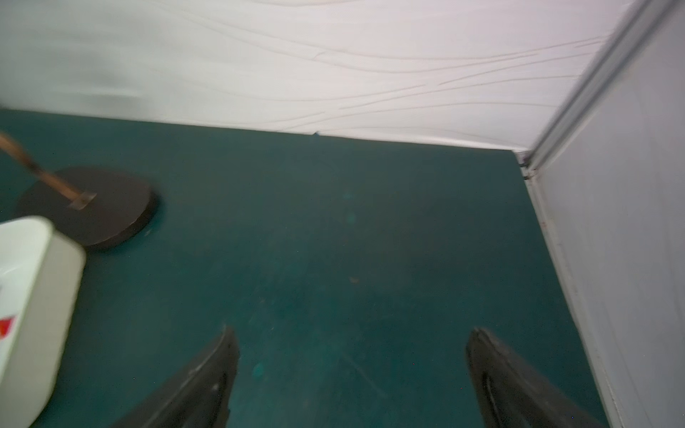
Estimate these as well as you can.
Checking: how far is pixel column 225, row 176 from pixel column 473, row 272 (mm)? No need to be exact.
445 millimeters.
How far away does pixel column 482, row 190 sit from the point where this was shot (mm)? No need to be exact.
429 millimeters.
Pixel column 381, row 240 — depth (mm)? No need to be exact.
376 millimeters.
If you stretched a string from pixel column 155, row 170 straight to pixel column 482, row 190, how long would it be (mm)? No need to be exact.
608 millimeters.
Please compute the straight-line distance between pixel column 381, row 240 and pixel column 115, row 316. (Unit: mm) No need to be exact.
376 millimeters.
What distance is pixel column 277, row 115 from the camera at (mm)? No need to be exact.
509 millimeters.
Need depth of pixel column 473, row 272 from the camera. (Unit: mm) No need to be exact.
348 millimeters.
